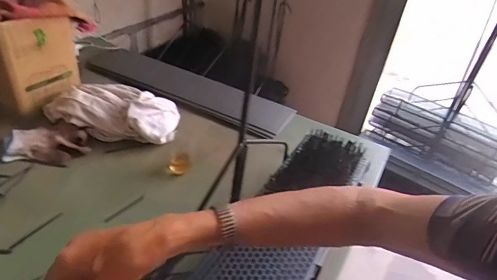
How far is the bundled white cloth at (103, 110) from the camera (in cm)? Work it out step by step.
Opposite edges: (42, 109), (180, 116)
Physical size ≈ 33.1 cm
Size in the image = √((180 − 42)² + (116 − 109)²) = 138 px
Focal length ≈ 370 px
Distance from the camera = focal length × physical size ÷ size in the image = 370 × 33.1 ÷ 138 = 88.7 cm
